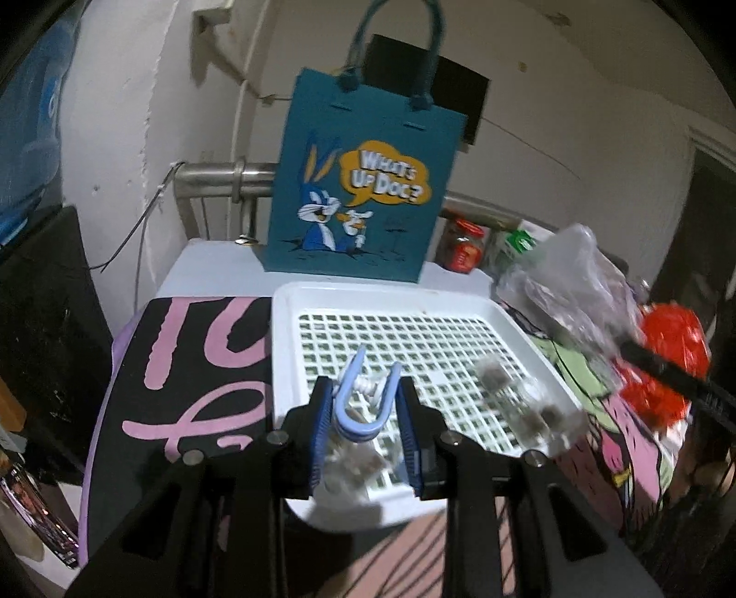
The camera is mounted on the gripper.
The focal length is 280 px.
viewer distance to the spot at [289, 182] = 13.6 inches
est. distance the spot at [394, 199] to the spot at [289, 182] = 6.3 inches
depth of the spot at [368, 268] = 17.8 inches
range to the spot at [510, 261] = 21.0 inches
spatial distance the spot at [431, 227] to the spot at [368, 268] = 4.9 inches
